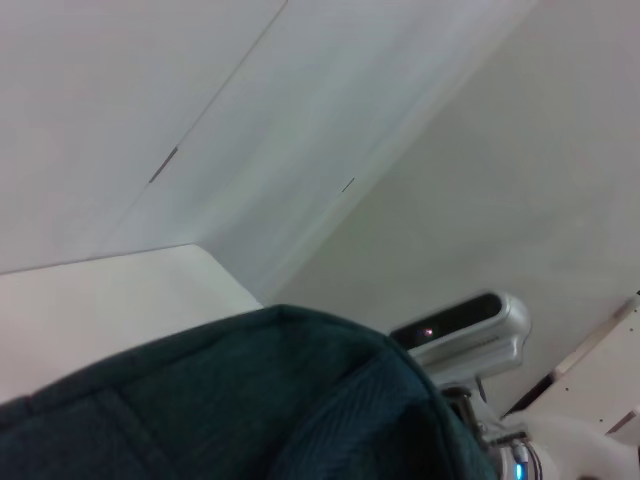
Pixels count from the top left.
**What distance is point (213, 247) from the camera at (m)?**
0.888 meters

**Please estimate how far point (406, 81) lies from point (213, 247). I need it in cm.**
43.5 centimeters

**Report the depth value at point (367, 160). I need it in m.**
1.290 meters

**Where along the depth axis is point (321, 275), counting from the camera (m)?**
1.712 meters

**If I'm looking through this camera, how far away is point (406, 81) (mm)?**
1030 millimeters

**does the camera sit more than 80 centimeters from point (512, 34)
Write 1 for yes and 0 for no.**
1

